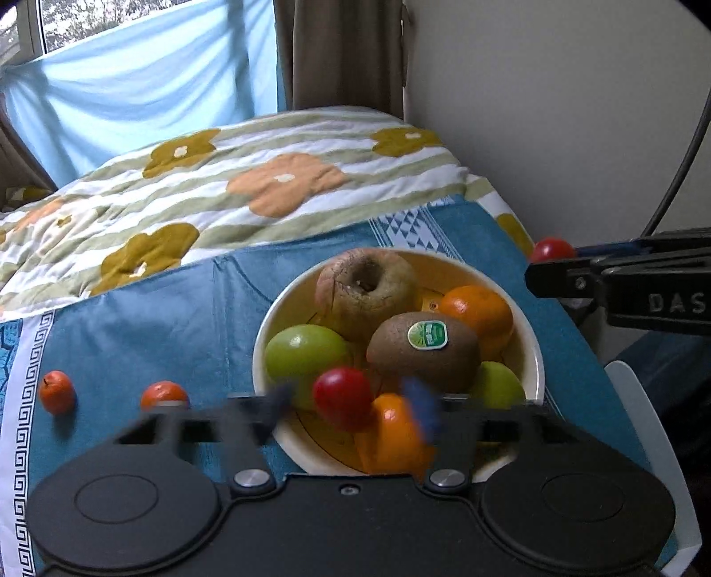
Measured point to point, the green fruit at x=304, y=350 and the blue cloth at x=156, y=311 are 184mm apart.
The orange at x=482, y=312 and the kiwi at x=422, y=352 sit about 78mm from each other.
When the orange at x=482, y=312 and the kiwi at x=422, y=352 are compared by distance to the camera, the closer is the kiwi.
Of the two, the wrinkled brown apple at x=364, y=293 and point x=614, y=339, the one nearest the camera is the wrinkled brown apple at x=364, y=293.
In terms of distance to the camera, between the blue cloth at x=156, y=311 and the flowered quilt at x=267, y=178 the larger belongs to the flowered quilt.
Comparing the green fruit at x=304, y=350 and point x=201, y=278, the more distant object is point x=201, y=278.
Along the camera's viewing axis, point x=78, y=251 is 654mm out.
